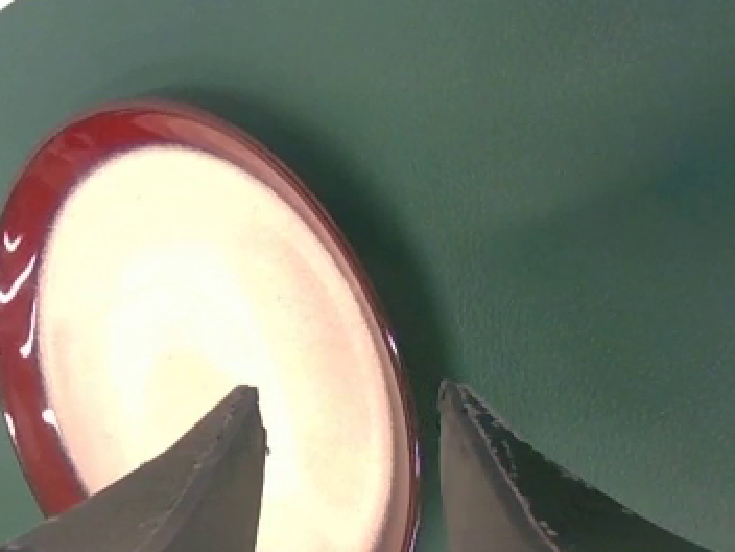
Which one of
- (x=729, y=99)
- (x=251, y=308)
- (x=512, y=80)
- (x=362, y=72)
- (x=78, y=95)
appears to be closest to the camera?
(x=729, y=99)

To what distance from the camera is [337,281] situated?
0.772 feet

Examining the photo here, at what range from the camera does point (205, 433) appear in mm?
117

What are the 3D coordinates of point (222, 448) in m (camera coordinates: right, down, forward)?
(-0.020, 0.023, 0.109)

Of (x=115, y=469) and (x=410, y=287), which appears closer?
(x=410, y=287)

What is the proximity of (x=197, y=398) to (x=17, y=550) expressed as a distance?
21.4cm

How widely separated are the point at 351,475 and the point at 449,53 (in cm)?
12.8

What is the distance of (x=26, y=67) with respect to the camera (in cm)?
32.2

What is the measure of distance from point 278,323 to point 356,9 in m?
0.097

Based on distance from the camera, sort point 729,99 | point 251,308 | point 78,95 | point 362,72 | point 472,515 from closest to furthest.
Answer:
1. point 472,515
2. point 729,99
3. point 362,72
4. point 251,308
5. point 78,95

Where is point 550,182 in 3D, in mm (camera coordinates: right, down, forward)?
(47, -24, 210)

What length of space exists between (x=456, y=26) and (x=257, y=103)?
0.073 m

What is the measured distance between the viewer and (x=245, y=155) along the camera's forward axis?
0.232m

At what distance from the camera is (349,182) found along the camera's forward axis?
0.246 metres

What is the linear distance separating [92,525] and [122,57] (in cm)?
23.9

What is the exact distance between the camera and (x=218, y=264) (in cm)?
26.8

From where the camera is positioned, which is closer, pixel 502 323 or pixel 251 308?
pixel 502 323

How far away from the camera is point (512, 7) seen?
8.14 inches

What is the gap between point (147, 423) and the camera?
0.306 meters

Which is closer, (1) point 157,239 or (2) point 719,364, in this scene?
(2) point 719,364

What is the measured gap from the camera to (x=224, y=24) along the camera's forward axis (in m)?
0.261

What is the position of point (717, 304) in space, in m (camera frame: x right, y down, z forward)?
(0.083, 0.007, 0.192)

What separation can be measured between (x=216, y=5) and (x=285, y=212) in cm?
7.4
